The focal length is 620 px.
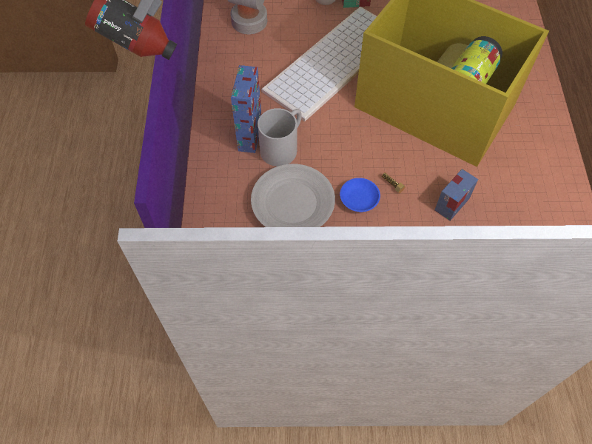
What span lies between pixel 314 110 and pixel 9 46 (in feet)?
5.448

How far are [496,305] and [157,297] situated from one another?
561 millimetres

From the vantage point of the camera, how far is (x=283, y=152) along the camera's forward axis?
1.270 m

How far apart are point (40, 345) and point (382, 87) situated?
1.408 metres

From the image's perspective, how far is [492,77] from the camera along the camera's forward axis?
4.448 ft

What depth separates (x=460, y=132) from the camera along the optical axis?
4.124 ft

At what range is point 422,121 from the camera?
129.6 cm

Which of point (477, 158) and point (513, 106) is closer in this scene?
point (477, 158)

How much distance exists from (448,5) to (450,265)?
0.641 m

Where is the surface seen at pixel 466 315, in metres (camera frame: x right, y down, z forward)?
(0.297, 0.163, 1.076)

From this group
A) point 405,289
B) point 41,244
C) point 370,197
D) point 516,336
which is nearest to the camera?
point 405,289

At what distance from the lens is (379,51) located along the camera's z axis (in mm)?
1213

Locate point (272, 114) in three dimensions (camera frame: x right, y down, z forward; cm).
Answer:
(-4.8, -22.2, 127.7)

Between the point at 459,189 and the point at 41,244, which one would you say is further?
the point at 41,244

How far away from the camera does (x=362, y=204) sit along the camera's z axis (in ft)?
4.126

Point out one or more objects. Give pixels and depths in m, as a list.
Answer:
- box (456,194): 1.187 m
- mug (277,129): 1.321 m
- bowl (360,194): 1.269 m
- bottle (129,29): 0.973 m

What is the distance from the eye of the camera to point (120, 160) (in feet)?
7.743

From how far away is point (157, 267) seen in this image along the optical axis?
0.901 meters
